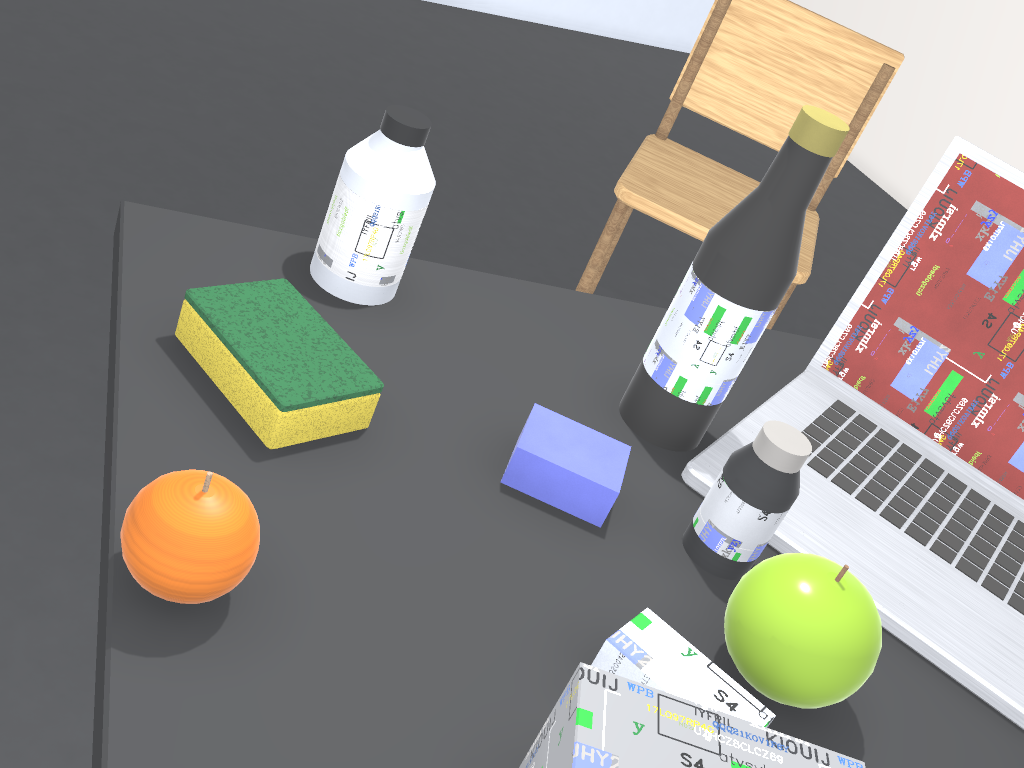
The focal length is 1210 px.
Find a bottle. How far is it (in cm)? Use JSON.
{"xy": [747, 502], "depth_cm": 67.5}
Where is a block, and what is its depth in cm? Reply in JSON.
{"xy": [567, 465], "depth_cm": 68.9}
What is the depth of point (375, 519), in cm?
63.6
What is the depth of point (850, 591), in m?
0.609
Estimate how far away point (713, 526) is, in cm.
69.2
